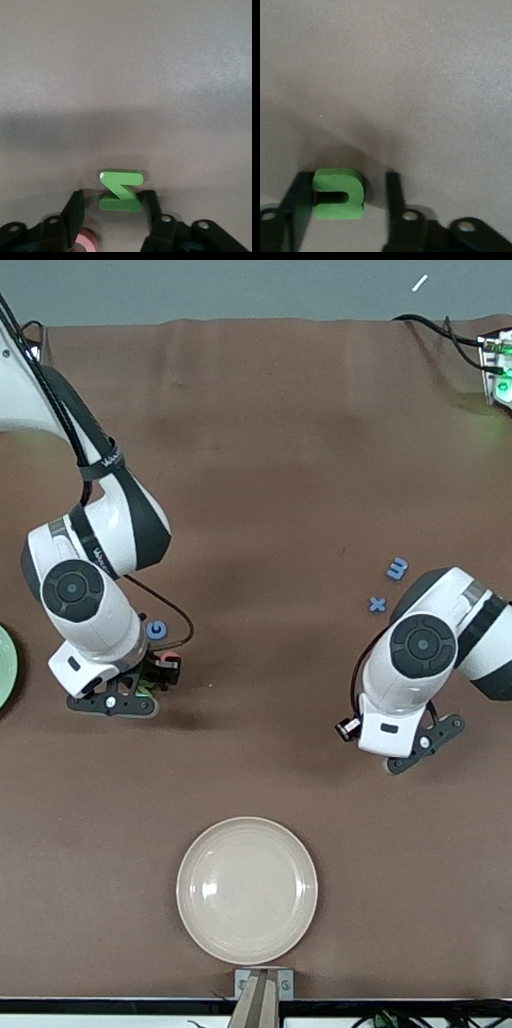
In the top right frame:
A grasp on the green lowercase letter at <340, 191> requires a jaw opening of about 2.5 cm.
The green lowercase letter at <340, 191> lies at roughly 15.3 cm from the camera.
